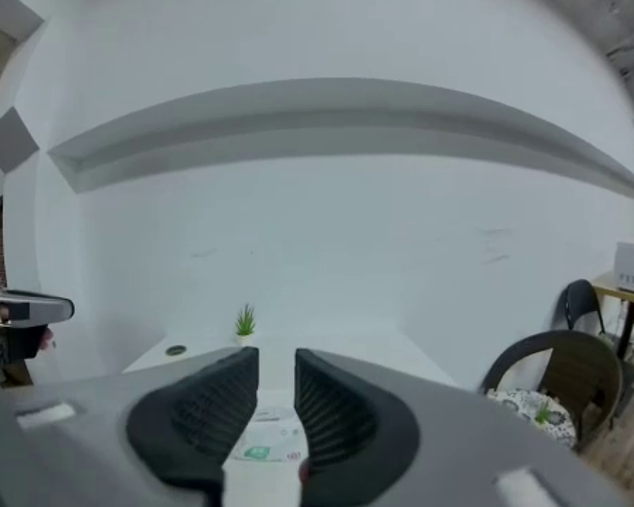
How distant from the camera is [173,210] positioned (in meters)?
0.584

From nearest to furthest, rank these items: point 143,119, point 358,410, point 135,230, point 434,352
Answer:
point 358,410 → point 143,119 → point 135,230 → point 434,352

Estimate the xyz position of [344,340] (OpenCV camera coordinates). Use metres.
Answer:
(0.090, 0.268, 0.646)

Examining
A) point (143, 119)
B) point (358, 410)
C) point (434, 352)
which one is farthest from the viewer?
point (434, 352)

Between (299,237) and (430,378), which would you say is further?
(299,237)

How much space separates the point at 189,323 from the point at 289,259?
0.410 m

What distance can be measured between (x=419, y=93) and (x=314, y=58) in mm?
320

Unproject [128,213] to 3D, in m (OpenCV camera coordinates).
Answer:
(-0.657, -0.140, 0.563)

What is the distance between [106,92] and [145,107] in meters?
0.221

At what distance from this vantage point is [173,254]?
59.7 centimetres

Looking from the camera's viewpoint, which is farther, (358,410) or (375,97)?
(375,97)

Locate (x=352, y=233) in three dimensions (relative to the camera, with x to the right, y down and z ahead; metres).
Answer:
(0.110, -0.062, 0.652)

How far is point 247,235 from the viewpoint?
619 millimetres

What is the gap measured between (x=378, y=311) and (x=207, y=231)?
0.603 meters

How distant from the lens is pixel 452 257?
0.698 m

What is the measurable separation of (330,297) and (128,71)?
3.237ft

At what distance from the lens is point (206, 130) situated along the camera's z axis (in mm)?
569

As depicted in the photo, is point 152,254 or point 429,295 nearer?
point 152,254

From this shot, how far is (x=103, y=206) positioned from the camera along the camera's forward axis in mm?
546

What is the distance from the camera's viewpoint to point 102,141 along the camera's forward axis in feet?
1.511

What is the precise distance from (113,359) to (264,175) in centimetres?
99.0

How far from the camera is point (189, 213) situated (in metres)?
0.591

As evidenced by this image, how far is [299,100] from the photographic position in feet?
1.761
